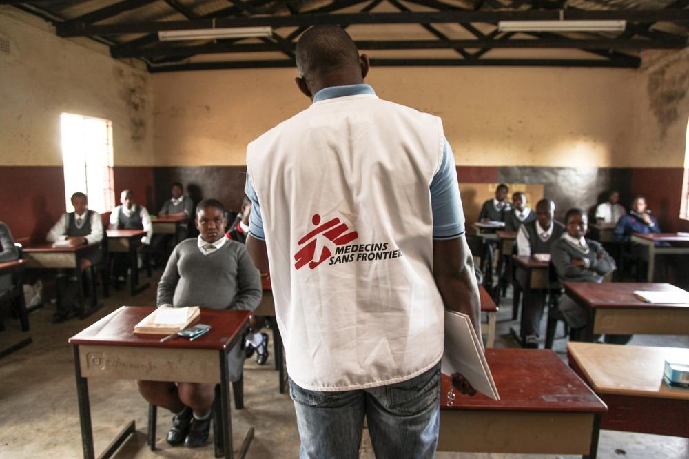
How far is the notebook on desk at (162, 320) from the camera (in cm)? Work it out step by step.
Endpoints: (133, 332), (200, 310)
True size: about 31.8 cm
Apparent size = sqrt((200 - 133)^2 + (332 - 310)^2) = 71 px
Focal length: about 440 px
Distance = focal length * true size / apparent size = 440 * 31.8 / 71 = 197.1 cm
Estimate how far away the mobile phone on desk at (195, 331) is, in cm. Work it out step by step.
Endpoints: (181, 337), (209, 325)
True size: about 13.2 cm
Apparent size = sqrt((209 - 181)^2 + (337 - 325)^2) = 30 px
Distance = focal length * true size / apparent size = 440 * 13.2 / 30 = 193.6 cm
